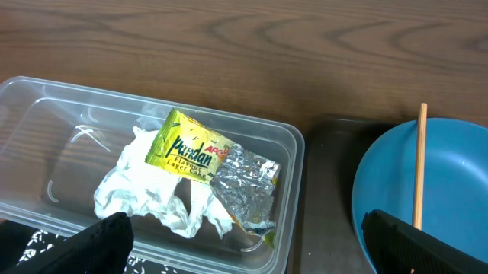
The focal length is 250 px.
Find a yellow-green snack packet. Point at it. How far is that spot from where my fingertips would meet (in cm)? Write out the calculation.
Where the fingertips would meet: at (243, 224), depth ≈ 9.5 cm
Yellow-green snack packet: at (188, 151), depth ≈ 24.1 cm
Ahead = object depth - fingertip depth = 24.1 - 9.5 = 14.6 cm
Right of the fingertips ≈ -5.5 cm
Down from the fingertips ≈ -2.0 cm
Straight-line distance = √(ahead² + right² + down²) = √(14.6² + (-5.5)² + (-2.0)²) = 15.7 cm
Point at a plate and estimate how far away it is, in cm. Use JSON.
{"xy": [454, 218], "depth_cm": 26.8}
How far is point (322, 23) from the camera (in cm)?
39.6
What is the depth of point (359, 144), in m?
0.309
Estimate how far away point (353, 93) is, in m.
0.342
